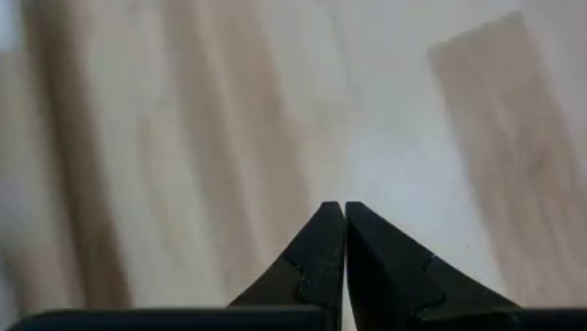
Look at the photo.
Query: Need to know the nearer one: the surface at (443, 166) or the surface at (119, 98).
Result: surface at (443, 166)
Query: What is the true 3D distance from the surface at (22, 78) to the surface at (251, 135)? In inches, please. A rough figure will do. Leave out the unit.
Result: 8
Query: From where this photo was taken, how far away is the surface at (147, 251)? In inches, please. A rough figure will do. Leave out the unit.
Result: 12
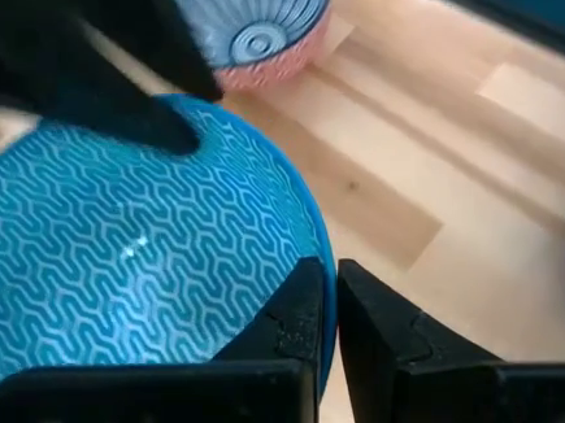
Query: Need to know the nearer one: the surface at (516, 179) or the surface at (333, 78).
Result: surface at (516, 179)
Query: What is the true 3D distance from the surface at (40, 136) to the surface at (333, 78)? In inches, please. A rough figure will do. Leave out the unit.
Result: 8
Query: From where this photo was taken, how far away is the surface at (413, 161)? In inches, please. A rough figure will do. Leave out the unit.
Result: 10
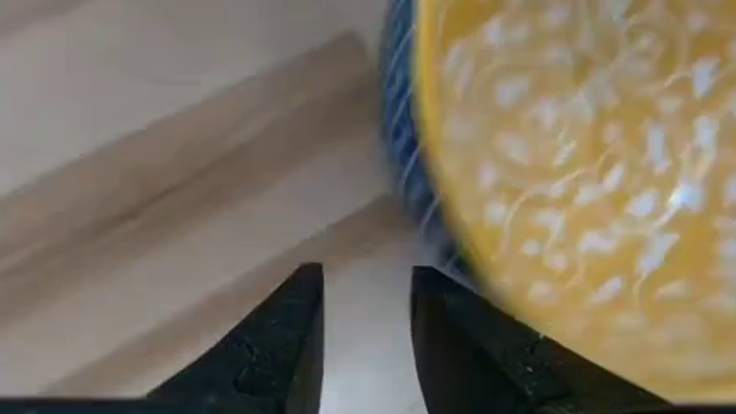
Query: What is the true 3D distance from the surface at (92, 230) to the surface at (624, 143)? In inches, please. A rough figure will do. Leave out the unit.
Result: 6
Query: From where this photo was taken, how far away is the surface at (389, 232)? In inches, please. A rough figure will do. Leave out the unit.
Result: 6
